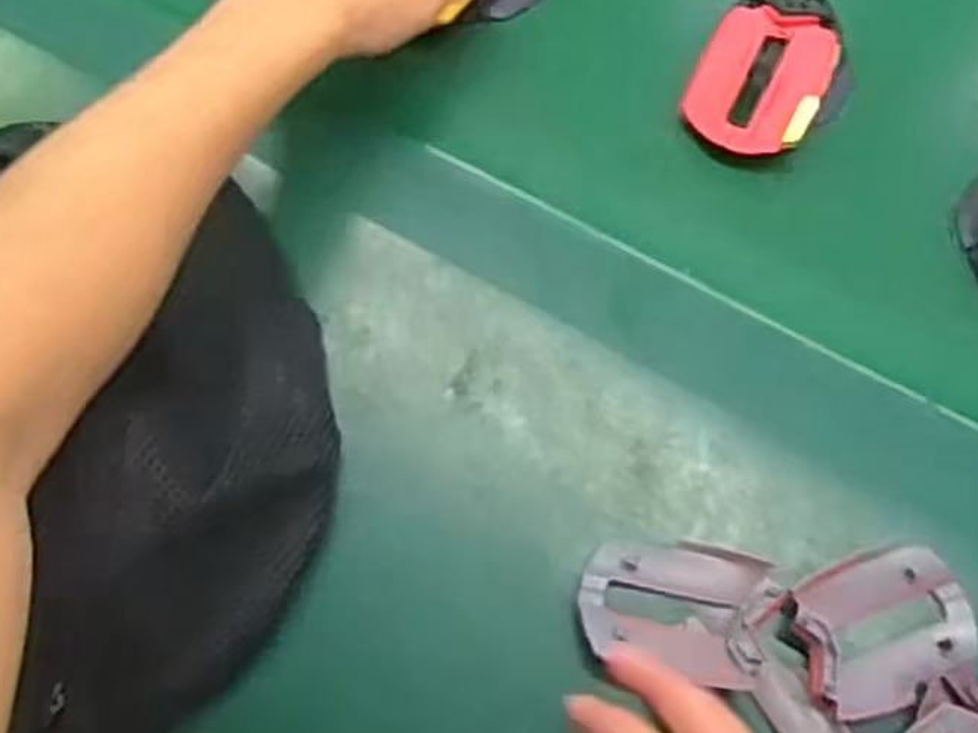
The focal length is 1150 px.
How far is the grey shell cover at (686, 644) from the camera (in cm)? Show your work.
Endpoints: (583, 567), (772, 613)
Physical size ≈ 8.2 cm
Size in pixels = sqrt((772 - 583)^2 + (613 - 567)^2) = 195 px
Distance from the camera = focal length * physical size / size in pixels = 1150 * 8.2 / 195 = 48.4 cm
